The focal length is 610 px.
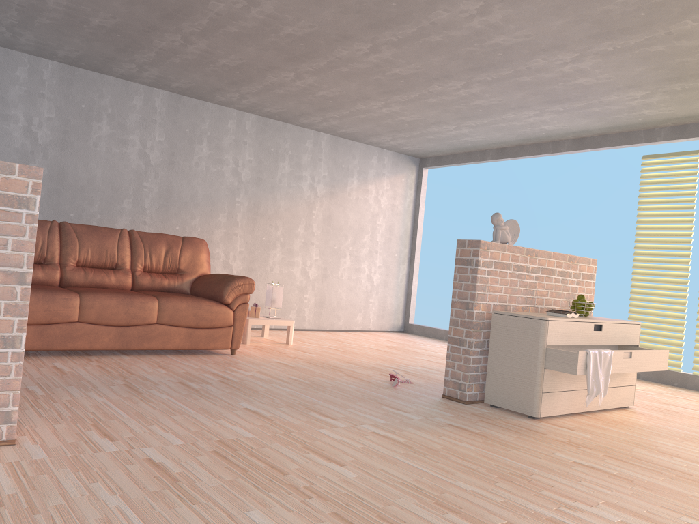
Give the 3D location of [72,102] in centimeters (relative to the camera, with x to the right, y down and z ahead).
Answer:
(-263, -152, 574)

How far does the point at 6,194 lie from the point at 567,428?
3044 millimetres

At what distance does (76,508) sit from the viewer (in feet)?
5.85

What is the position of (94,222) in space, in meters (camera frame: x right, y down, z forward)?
(-2.49, -0.39, 5.91)

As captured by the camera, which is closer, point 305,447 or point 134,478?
point 134,478

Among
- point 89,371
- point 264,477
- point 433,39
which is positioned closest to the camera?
point 264,477

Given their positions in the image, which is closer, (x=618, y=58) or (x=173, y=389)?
(x=173, y=389)

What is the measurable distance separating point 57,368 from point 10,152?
2654mm

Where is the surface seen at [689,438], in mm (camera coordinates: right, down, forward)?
(1965, 1019, 3495)

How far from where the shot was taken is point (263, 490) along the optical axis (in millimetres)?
2063

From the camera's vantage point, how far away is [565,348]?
3.97 meters

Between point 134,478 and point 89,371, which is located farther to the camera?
point 89,371

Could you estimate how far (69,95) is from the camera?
5724 millimetres

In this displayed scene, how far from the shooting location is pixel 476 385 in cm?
393

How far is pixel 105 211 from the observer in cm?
597

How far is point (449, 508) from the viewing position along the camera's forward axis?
206cm

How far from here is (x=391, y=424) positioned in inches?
124

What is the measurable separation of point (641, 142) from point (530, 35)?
265 centimetres

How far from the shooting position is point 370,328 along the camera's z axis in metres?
8.14

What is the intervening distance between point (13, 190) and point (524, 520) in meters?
2.16

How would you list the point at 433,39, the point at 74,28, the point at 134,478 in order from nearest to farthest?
1. the point at 134,478
2. the point at 433,39
3. the point at 74,28

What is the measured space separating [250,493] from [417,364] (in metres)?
3.60

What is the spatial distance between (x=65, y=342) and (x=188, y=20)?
96.1 inches
